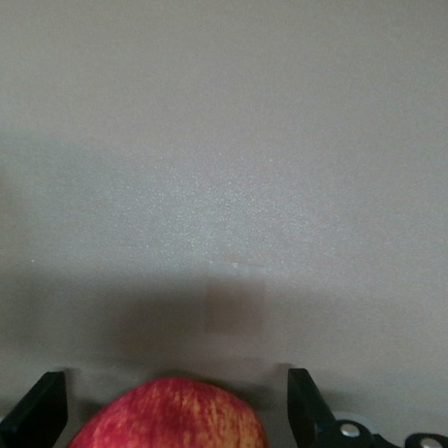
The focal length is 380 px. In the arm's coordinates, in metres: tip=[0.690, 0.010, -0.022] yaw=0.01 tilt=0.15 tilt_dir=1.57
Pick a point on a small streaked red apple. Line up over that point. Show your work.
Small streaked red apple: pixel (169, 427)
Spot straight below the gripper: (179, 379)
Offset right in the picture ≈ 0.000 m
Offset up in the picture ≈ 0.002 m
Picture right, in the arm's axes = (cos(yaw), sin(yaw)) = (cos(0.01), sin(0.01)) = (1.000, 0.010)
Picture up, in the arm's axes = (-sin(yaw), cos(yaw)) = (-0.010, 1.000)
Move = offset right · picture right + offset up · picture up = 0.000 · (1.000, 0.010) + 0.002 · (-0.010, 1.000) = (0.000, 0.002) m
Goal = tip + move = (0.690, 0.010) + (0.000, 0.002) = (0.690, 0.012) m
Length of the move = √(0.000² + 0.002²) = 0.002 m
Lined up to begin with (within 0.02 m)? 0.002 < 0.02, so yes
